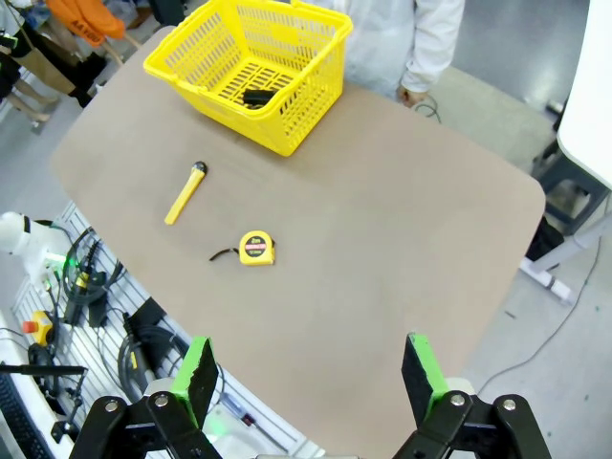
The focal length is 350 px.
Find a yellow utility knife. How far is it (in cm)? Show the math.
Location: (198, 171)
Edges: (170, 224), (203, 162)
Span in the image = √((203 - 170)² + (224 - 162)²) = 70 px
Physical span ≈ 14.1 cm
Depth = focal length × physical span / span in the image = 350 × 14.1 / 70 = 70.5 cm
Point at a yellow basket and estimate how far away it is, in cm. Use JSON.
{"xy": [234, 47], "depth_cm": 72.2}
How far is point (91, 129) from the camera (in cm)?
84.4
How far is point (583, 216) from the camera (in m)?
1.146
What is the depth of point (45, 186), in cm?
208.2
